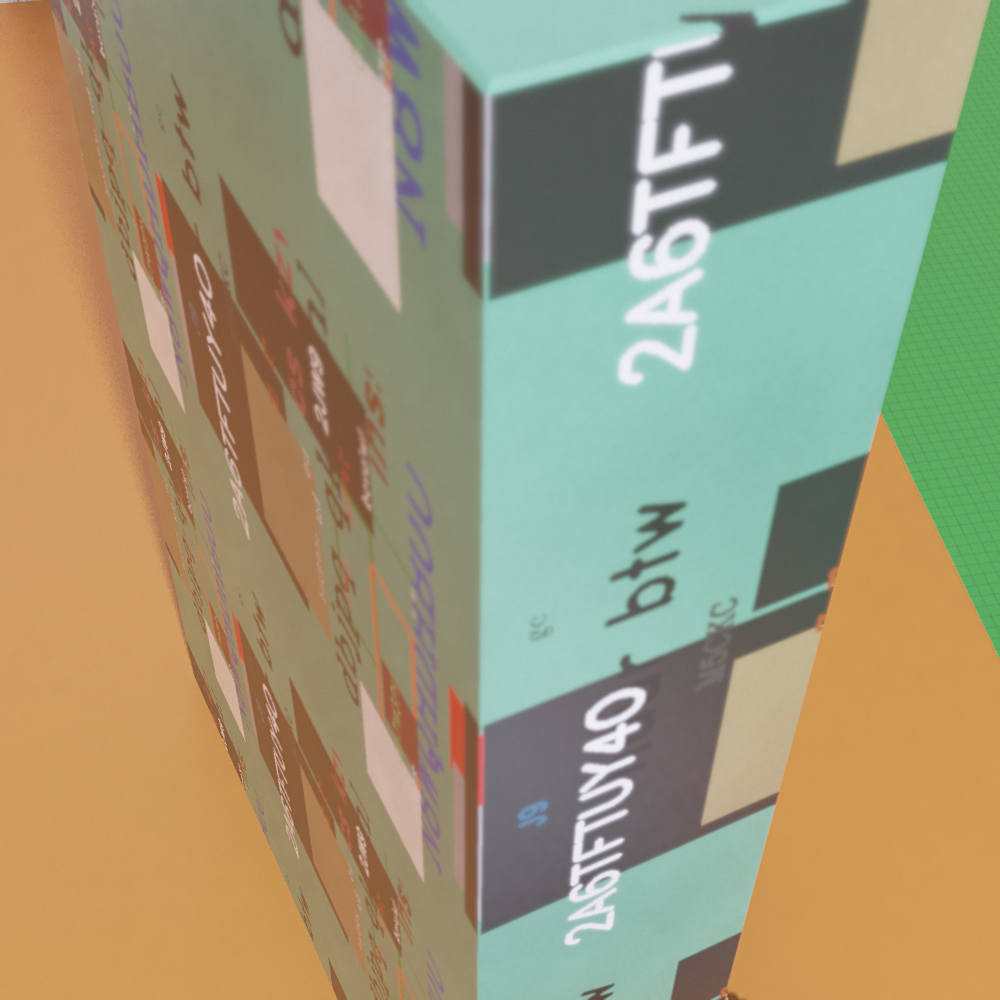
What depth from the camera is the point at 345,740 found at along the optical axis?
0.877 feet

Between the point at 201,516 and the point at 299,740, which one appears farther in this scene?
the point at 201,516

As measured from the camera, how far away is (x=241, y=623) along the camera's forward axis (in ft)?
1.106

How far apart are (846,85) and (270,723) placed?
0.781 ft

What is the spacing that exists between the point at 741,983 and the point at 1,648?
23.4cm

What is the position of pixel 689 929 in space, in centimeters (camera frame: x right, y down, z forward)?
(3.1, 6.9, 25.5)

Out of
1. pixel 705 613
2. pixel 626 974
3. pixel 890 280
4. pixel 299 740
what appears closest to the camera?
pixel 890 280

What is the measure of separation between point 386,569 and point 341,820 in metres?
0.112

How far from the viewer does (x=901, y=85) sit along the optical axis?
0.142 meters

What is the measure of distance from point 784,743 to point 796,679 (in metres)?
0.016

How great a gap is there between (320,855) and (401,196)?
0.727ft

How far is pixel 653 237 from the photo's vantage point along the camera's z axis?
14.1 centimetres

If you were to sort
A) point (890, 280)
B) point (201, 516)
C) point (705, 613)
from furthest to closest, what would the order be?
point (201, 516)
point (705, 613)
point (890, 280)

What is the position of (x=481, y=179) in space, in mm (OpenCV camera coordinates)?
(-2, -26, 128)

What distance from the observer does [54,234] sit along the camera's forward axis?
0.604 metres

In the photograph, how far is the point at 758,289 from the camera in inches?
5.99

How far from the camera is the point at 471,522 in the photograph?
0.527 feet

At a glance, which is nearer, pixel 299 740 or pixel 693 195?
pixel 693 195

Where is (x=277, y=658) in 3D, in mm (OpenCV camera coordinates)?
(-43, 31, 307)

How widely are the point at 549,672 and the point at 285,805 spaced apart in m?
0.200

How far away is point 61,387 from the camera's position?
547 mm

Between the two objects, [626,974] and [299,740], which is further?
[299,740]

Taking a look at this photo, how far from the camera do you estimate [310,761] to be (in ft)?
1.019
